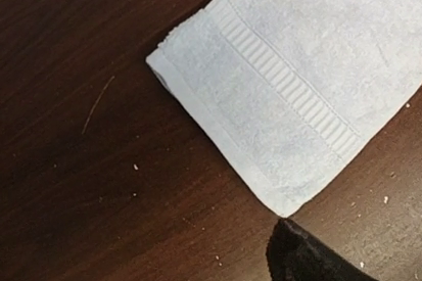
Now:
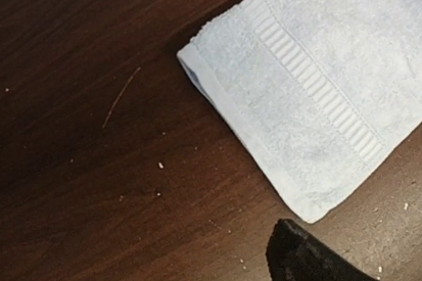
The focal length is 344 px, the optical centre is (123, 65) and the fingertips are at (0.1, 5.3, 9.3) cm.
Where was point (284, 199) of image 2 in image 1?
[257, 195]
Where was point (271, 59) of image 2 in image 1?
[238, 59]
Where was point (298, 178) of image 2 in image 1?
[270, 173]
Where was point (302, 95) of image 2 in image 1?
[270, 92]
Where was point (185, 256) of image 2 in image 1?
[162, 254]
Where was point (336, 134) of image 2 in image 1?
[307, 128]
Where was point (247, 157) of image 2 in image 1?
[218, 156]
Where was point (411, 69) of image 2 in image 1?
[384, 58]
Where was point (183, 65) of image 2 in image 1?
[153, 71]
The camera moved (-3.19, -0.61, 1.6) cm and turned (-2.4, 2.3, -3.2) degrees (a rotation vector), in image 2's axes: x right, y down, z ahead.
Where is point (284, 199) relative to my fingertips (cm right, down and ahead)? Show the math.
In image 1: (257, 195)
Lens distortion: too large to triangulate
Depth ≈ 20.5 cm
Right of the camera ≈ 11.0 cm
Down from the camera ≈ 9.1 cm
Offset = (right, down, depth) - fingertips = (11.0, 9.1, 20.5) - (0.1, 5.3, 9.3) = (10.9, 3.8, 11.2) cm
If I closed now, would that point be between the fingertips? no
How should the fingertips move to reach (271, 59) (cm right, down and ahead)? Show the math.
In image 1: (238, 59)
Lens distortion: too large to triangulate
Depth ≈ 23.5 cm
Right of the camera ≈ 10.8 cm
Down from the camera ≈ -0.4 cm
Offset = (right, down, depth) - fingertips = (10.8, -0.4, 23.5) - (0.1, 5.3, 9.3) = (10.7, -5.7, 14.2) cm
If I closed now, would that point be between the fingertips? no
